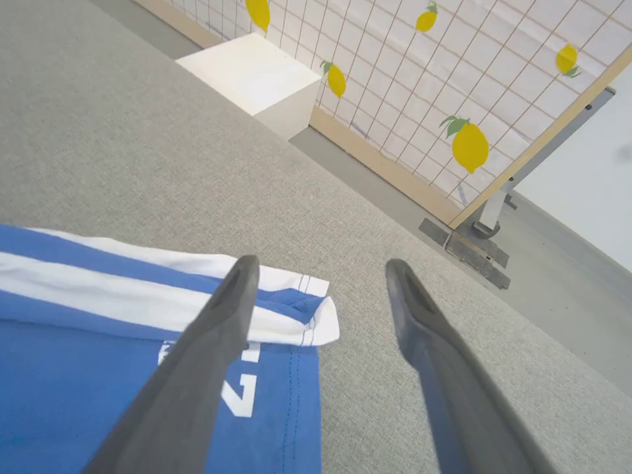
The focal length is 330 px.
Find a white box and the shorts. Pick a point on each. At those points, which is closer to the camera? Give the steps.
White box: pixel (250, 72), depth ~ 72.4 cm
Shorts: pixel (20, 342), depth ~ 15.0 cm
Depths: 15.0 < 72.4
Closer: shorts
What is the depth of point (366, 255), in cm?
26.7
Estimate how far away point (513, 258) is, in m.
0.826
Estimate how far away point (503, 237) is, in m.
0.848
